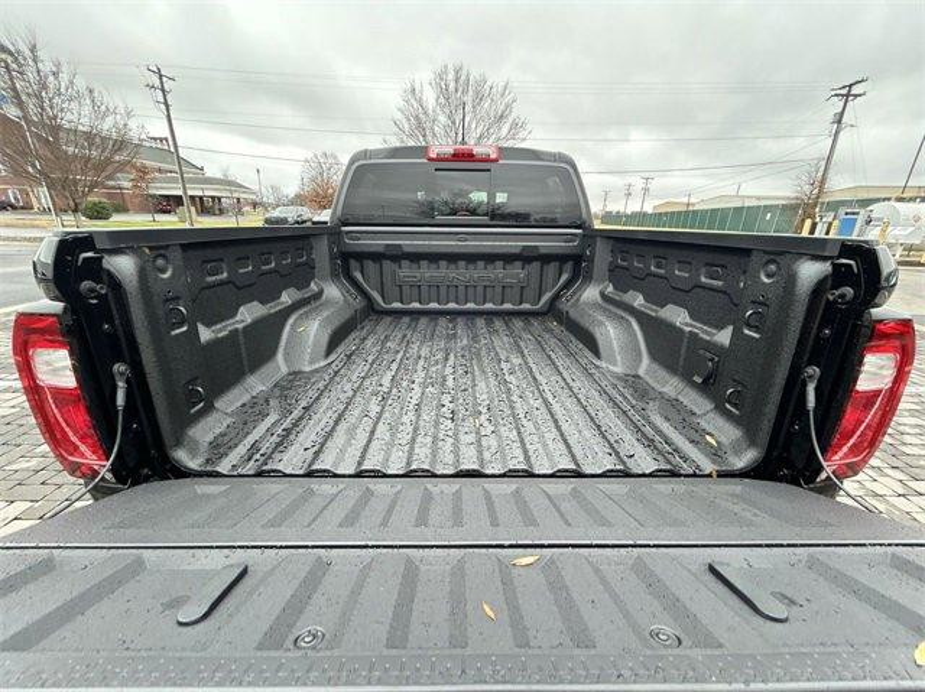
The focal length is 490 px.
**I need to know if the red taillight at [55, 395] is closer than 500 mm to the camera.**
no

**I need to know if the spot at pixel [75, 298] is closer than 600 mm to the camera.**
no

**I need to know if the spot at pixel [495, 577] is closer than 500 mm to the camera.**
no

**I need to know if the spot at pixel [83, 341] is closer than 800 mm to the camera.**
no

